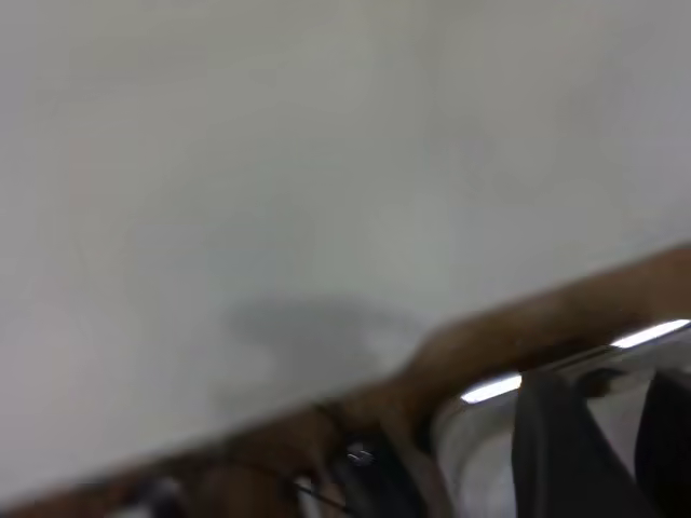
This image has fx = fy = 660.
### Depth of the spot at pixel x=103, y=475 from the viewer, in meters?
about 0.506 m

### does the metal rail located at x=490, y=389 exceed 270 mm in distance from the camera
yep

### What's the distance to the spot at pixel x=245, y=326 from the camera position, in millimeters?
about 513 mm

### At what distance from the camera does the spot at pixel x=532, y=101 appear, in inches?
about 20.7 in

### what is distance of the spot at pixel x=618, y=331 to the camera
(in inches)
about 20.3 in

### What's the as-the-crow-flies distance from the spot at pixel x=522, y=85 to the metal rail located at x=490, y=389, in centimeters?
about 23.9 cm

